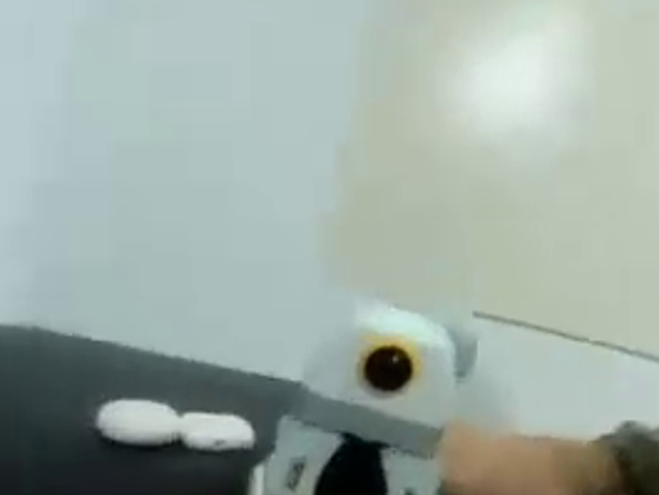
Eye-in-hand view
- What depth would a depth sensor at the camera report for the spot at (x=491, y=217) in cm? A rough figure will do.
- 76 cm.
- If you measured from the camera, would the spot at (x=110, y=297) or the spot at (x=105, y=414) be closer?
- The spot at (x=105, y=414).
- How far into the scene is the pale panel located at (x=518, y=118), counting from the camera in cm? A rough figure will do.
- 76 cm.
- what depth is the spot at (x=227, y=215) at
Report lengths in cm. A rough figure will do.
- 78 cm.
